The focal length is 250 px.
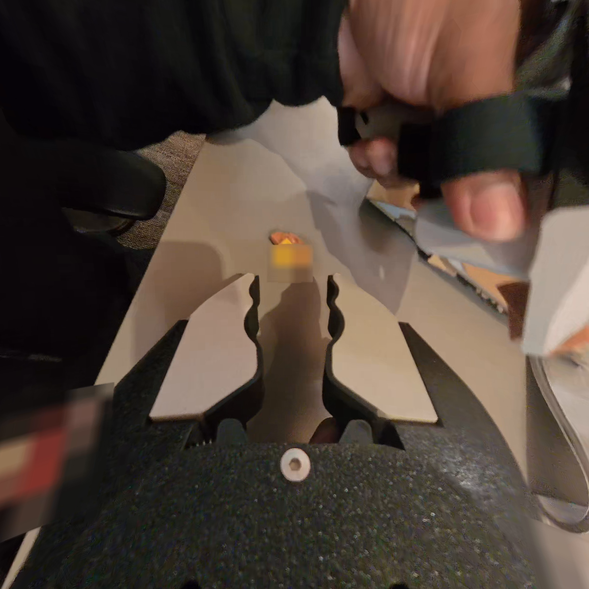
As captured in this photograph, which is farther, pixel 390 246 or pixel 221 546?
pixel 390 246

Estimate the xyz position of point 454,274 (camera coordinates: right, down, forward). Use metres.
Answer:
(0.131, -0.017, 0.203)

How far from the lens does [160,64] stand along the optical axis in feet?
0.398

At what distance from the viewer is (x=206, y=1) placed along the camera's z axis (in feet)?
0.335

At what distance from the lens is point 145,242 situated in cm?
88.8

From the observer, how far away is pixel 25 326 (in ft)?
0.291

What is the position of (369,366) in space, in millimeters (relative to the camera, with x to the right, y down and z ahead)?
(23, 22, 76)

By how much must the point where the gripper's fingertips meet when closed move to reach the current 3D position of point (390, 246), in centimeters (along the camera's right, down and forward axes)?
(7.9, -3.0, 6.0)

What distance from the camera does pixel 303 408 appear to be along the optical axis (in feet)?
0.499

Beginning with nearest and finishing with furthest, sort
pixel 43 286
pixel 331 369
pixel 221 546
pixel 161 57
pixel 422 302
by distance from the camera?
1. pixel 221 546
2. pixel 331 369
3. pixel 43 286
4. pixel 161 57
5. pixel 422 302

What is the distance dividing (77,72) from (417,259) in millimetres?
245

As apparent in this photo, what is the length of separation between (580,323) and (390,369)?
75 millimetres

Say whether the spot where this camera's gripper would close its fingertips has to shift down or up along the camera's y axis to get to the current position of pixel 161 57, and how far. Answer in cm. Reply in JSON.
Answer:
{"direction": "up", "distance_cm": 10.4}

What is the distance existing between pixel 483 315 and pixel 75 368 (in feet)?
1.022

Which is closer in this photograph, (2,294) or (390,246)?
(2,294)

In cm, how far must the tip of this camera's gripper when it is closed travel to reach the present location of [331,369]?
7.8

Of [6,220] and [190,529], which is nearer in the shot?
[190,529]

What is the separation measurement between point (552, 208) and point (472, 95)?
1.71 inches

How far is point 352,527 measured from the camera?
4.2cm

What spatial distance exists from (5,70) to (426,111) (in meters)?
0.206

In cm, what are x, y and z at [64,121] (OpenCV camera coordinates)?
(-13.7, -10.3, 14.7)

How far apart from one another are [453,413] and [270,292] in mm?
118

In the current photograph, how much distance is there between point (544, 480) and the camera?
0.649 feet

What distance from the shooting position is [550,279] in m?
0.081

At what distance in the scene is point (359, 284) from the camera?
186mm

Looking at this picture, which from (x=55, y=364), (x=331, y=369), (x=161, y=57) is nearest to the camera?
(x=331, y=369)

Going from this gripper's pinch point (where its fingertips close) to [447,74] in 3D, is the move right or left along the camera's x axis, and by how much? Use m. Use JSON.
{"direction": "right", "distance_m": 0.052}
